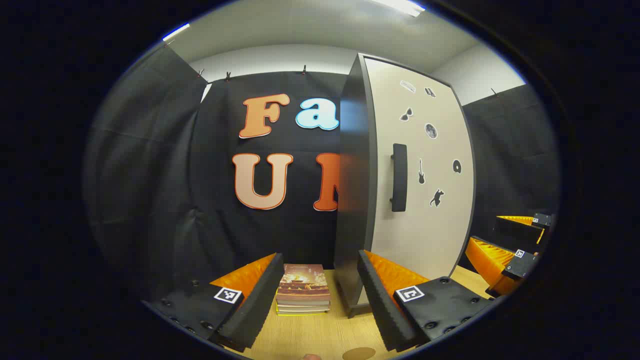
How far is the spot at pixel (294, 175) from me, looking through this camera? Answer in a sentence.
The z-distance from the camera to the spot at pixel (294, 175) is 808 mm.
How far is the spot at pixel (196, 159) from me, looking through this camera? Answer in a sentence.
The z-distance from the camera to the spot at pixel (196, 159) is 748 mm.
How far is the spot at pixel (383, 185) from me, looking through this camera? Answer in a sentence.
The z-distance from the camera to the spot at pixel (383, 185) is 321 mm.
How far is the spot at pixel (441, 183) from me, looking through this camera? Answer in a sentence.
The z-distance from the camera to the spot at pixel (441, 183) is 327 mm.
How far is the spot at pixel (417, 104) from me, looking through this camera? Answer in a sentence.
The z-distance from the camera to the spot at pixel (417, 104) is 323 mm.
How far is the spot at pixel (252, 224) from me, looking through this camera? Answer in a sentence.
The z-distance from the camera to the spot at pixel (252, 224) is 799 mm.
